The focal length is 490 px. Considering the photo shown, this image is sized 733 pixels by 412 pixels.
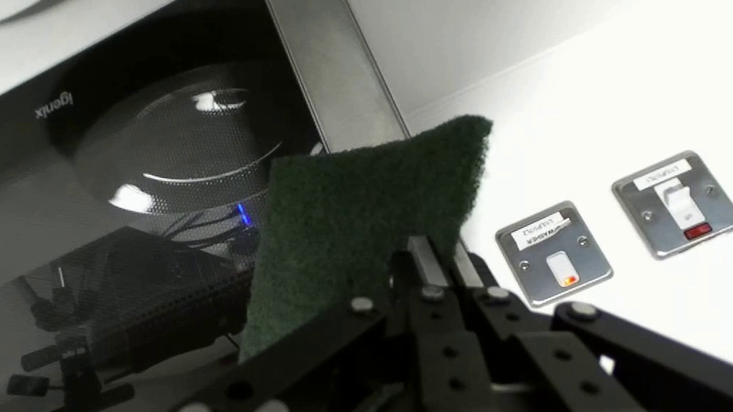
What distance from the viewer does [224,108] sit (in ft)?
0.87

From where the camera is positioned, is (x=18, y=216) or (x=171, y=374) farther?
(x=18, y=216)

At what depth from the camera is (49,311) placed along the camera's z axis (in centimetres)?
25.3

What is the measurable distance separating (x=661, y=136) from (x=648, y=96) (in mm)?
42

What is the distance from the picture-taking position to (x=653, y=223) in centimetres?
48.1

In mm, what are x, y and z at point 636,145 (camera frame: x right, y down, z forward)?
(259, -58, 502)

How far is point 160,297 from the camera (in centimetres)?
24.6

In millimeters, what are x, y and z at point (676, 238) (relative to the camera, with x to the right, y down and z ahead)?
(281, 31, 474)

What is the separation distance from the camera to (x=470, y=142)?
17.0cm

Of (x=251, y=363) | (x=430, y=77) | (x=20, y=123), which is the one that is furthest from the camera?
(x=430, y=77)

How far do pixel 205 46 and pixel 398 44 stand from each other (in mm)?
206

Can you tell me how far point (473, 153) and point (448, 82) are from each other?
378 millimetres

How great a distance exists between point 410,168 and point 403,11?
26.3 cm

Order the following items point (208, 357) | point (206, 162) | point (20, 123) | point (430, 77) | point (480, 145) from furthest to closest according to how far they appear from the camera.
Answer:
point (430, 77) > point (20, 123) > point (206, 162) > point (208, 357) > point (480, 145)

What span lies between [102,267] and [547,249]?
1.302 ft

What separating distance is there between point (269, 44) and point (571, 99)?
365 mm

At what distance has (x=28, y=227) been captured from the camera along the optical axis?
268 mm

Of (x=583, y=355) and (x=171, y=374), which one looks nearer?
(x=583, y=355)

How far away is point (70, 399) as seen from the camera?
23.7 cm

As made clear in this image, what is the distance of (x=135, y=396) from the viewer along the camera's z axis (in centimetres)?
23.2

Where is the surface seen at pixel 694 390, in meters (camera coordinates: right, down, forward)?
(0.063, 0.036, 0.100)

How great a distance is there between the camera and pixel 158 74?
0.28m
